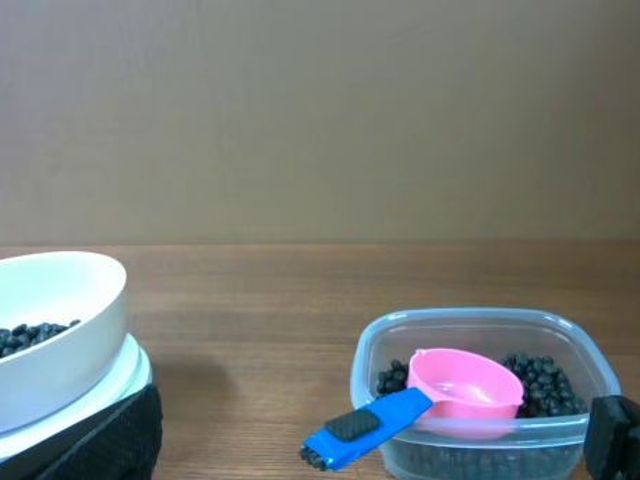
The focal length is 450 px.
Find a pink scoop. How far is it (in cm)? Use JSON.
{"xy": [471, 388], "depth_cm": 32.1}
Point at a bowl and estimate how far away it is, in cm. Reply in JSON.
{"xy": [59, 286], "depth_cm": 39.1}
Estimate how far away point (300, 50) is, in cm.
53.9
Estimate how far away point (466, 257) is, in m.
0.593
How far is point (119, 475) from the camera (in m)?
0.081
